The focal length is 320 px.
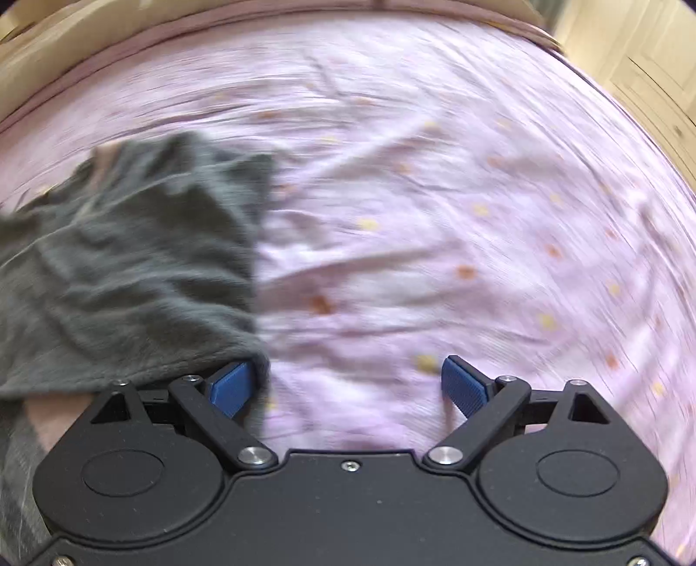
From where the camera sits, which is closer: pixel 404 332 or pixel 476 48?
pixel 404 332

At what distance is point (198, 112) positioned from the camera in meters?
0.228

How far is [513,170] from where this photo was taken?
0.210 meters

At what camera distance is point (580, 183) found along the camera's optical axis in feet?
0.701

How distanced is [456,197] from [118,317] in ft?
0.690

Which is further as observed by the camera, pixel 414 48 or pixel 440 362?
pixel 414 48

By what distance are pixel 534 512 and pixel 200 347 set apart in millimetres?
135

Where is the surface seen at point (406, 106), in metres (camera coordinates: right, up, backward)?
(0.044, 0.146, -0.235)

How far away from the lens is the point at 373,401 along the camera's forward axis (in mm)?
139

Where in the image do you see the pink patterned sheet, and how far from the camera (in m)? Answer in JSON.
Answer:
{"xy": [435, 218], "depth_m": 0.185}

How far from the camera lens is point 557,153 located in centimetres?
22.8

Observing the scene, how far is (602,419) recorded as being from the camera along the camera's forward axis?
6.3 centimetres

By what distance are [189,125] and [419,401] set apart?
260mm

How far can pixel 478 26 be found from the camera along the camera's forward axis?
37.4 cm

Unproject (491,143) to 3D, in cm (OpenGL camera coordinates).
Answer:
(11.0, 11.2, -22.3)

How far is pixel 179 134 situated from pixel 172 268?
0.377 feet

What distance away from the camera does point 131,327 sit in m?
0.137

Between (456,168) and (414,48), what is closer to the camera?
(456,168)
